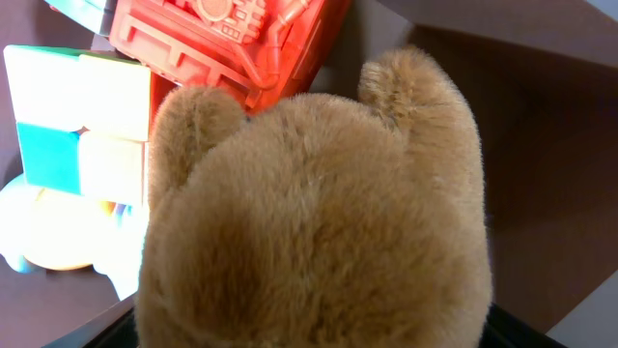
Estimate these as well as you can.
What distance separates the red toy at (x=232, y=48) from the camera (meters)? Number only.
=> 0.087
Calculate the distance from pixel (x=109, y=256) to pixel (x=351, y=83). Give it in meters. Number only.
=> 0.126
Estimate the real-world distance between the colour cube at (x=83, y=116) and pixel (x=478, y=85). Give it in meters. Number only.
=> 0.146
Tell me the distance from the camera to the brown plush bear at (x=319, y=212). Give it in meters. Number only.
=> 0.056
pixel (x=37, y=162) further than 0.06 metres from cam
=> yes
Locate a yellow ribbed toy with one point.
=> no yellow ribbed toy visible
